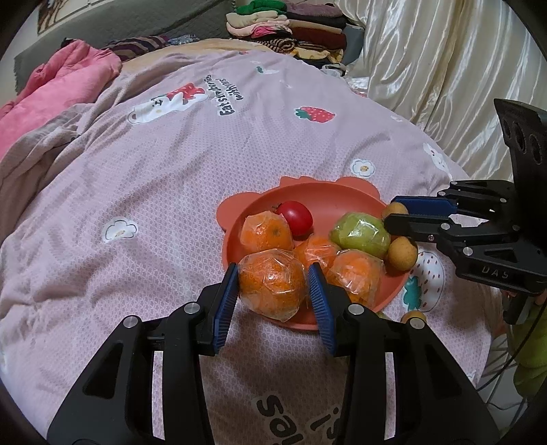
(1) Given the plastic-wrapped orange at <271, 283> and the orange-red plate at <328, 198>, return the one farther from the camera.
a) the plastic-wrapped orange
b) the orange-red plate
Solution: b
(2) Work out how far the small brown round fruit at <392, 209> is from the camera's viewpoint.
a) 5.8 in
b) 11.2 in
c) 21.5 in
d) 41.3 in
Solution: a
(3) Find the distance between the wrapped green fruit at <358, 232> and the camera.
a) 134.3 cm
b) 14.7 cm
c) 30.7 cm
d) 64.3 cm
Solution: b
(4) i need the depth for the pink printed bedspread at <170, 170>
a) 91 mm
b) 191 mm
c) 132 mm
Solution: b
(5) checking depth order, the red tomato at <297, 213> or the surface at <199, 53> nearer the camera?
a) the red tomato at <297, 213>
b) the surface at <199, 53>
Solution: a
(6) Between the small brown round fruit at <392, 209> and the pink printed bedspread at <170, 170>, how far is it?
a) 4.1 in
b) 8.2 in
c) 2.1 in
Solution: b
